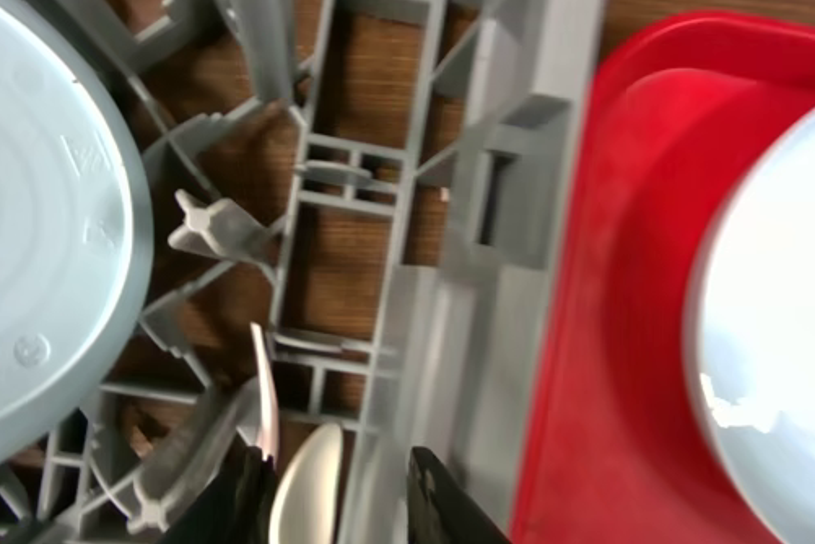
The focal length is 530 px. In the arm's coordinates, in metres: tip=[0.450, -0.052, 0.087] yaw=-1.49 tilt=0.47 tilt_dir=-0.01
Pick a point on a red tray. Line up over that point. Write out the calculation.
Red tray: pixel (630, 512)
Going straight down, the gripper lands at: (327, 392)
Offset right in the image ≈ 0.114 m
Offset up in the image ≈ -0.047 m
Image right, in the arm's axes = (cos(yaw), sin(yaw)) = (cos(-1.49), sin(-1.49)) = (0.081, -0.997)
Image up, in the arm's axes = (-sin(yaw), cos(yaw)) = (0.997, 0.081)
Move = offset right × image right + offset up × image up = 0.114 × (0.081, -0.997) + (-0.047) × (0.997, 0.081) = (-0.038, -0.117) m
New position = tip + move = (0.450, -0.052) + (-0.038, -0.117) = (0.412, -0.169) m
Length of the move = √((-0.038)² + (-0.117)²) = 0.123 m
Lined up to begin with (within 0.02 m)? 0.123 ≥ 0.02, so no
